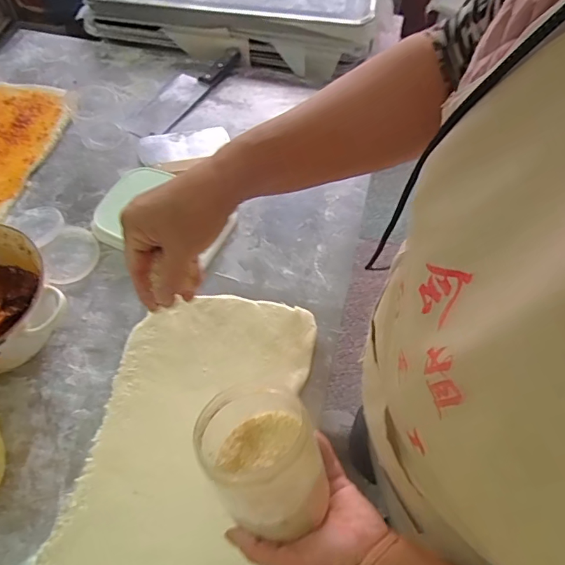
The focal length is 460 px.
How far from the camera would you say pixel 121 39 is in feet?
3.21

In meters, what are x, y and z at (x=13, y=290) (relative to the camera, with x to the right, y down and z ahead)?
(-0.370, 0.011, 0.623)

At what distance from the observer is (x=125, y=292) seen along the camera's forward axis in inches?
26.32

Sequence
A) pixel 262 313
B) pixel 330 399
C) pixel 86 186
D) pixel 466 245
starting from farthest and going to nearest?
1. pixel 330 399
2. pixel 86 186
3. pixel 262 313
4. pixel 466 245

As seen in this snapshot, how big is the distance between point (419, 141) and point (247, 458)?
323 mm

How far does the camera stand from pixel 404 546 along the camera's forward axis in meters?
0.38

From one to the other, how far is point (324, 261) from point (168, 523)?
40.9 cm

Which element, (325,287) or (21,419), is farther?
(325,287)

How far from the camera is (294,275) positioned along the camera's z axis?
26.97 inches

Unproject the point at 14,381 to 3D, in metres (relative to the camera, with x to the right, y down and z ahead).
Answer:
(-0.352, 0.131, 0.593)

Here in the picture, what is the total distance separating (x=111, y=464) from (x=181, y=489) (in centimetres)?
9.0

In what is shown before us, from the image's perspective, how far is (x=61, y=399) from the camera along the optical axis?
58.2 cm

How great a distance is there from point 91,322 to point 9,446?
18.2 cm

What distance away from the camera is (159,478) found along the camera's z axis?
0.53 meters

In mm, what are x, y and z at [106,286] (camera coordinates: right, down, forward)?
(-259, 7, 672)

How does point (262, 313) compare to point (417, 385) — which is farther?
point (262, 313)

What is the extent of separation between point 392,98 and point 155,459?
1.502ft

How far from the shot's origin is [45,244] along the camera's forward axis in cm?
69.2

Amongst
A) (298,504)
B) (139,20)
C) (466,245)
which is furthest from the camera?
(139,20)

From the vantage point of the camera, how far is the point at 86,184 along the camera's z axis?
0.77 metres

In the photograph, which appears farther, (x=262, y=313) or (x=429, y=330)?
(x=262, y=313)

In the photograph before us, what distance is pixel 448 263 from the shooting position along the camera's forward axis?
0.23 metres

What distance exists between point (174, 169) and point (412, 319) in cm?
59.6
